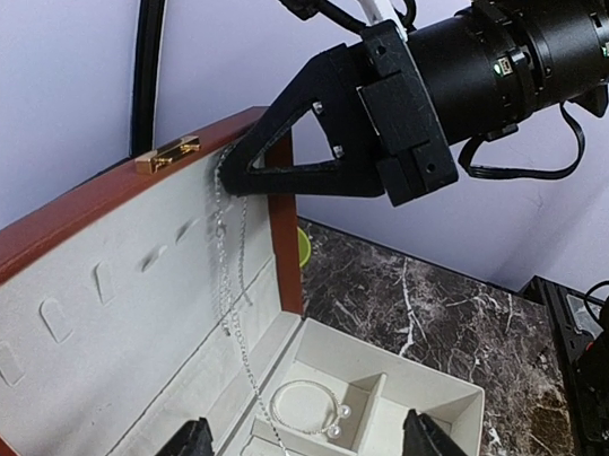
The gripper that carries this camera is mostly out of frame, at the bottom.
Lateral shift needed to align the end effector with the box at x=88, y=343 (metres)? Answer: left 0.087
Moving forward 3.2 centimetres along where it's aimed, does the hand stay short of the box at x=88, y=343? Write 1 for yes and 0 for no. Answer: 1
